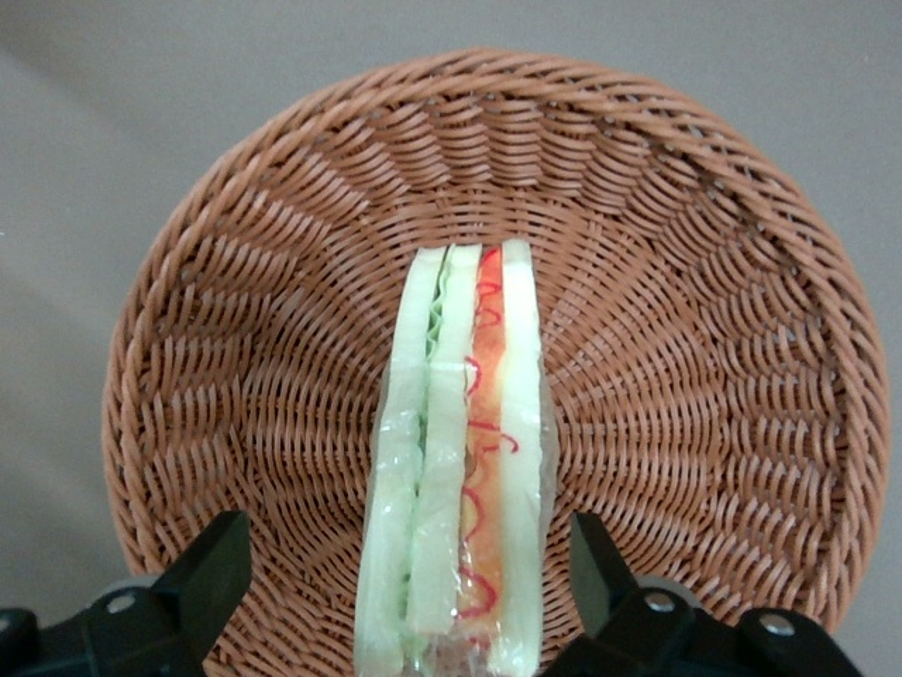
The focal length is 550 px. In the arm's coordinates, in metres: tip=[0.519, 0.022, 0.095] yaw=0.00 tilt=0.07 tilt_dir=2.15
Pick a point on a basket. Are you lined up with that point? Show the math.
Basket: pixel (677, 210)
Going straight down, the gripper lands at: (414, 520)
Offset right in the picture ≈ 0.098 m
Offset up in the picture ≈ 0.098 m
Picture right, in the arm's axes = (cos(yaw), sin(yaw)) = (cos(0.00), sin(0.00)) = (1.000, 0.000)
Picture up, in the arm's axes = (-sin(yaw), cos(yaw)) = (0.000, 1.000)
Move = offset right × picture right + offset up × picture up = 0.098 × (1.000, 0.000) + 0.098 × (0.000, 1.000) = (0.098, 0.098) m
Goal = tip + move = (0.519, 0.022) + (0.098, 0.098) = (0.617, 0.120) m
Length of the move = √(0.098² + 0.098²) = 0.139 m
Lined up (within 0.02 m)? 0.139 ≥ 0.02, so no
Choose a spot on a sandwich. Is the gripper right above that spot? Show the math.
Sandwich: pixel (454, 466)
Going straight down, the gripper lands at: (414, 520)
Offset right in the picture ≈ 0.013 m
Offset up in the picture ≈ 0.018 m
Picture right, in the arm's axes = (cos(yaw), sin(yaw)) = (cos(0.00), sin(0.00)) = (1.000, 0.000)
Picture up, in the arm's axes = (-sin(yaw), cos(yaw)) = (0.000, 1.000)
Move = offset right × picture right + offset up × picture up = 0.013 × (1.000, 0.000) + 0.018 × (0.000, 1.000) = (0.013, 0.018) m
Goal = tip + move = (0.519, 0.022) + (0.013, 0.018) = (0.532, 0.040) m
Length of the move = √(0.013² + 0.018²) = 0.022 m
Lined up (within 0.02 m)? 0.022 ≥ 0.02, so no
